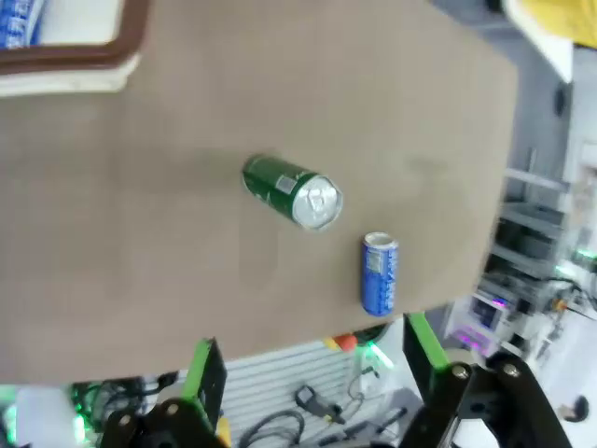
**Question:** Which is closest to the camera between pixel (x=247, y=385) and the green can seen at (x=292, y=190)? Use a full sentence.
**Answer:** Of pixel (x=247, y=385) and the green can seen at (x=292, y=190), the camera is closer to the green can seen at (x=292, y=190).

**Question:** Please report how much more distance separates the camera from pixel (x=341, y=420) than from pixel (x=36, y=343). Give it in cm. Use a full sentence.
**Answer:** The front-to-back separation from pixel (x=36, y=343) back to pixel (x=341, y=420) is 55.3 centimeters.

**Question:** Guess how far pixel (x=523, y=49) is from the lens. Give it in cm. Use a full sentence.
**Answer:** The distance from the camera to pixel (x=523, y=49) is 216.3 centimeters.

**Question:** Guess how far pixel (x=584, y=269) is from the lens. Give it in cm. Use a full sentence.
**Answer:** Pixel (x=584, y=269) is at a depth of 183.8 centimeters.

**Question:** Is pixel (x=291, y=45) farther from the camera than pixel (x=389, y=244), or is it the other way around? Use a full sentence.
**Answer:** Looking at pixel (x=291, y=45) and pixel (x=389, y=244), the one further back is pixel (x=389, y=244).

**Question:** How far from pixel (x=584, y=269) is the green can seen at (x=292, y=190)? Give it in cm. Use a full sentence.
**Answer:** The 3D distance between the green can seen at (x=292, y=190) and pixel (x=584, y=269) comes to 262.1 centimeters.

**Question:** If you measured straight from pixel (x=36, y=343) to pixel (x=341, y=420) with a ruler, what would you get? Give it in cm. Use a full sentence.
**Answer:** Pixel (x=341, y=420) lies at a distance from pixel (x=36, y=343) of about 82.4 centimeters.

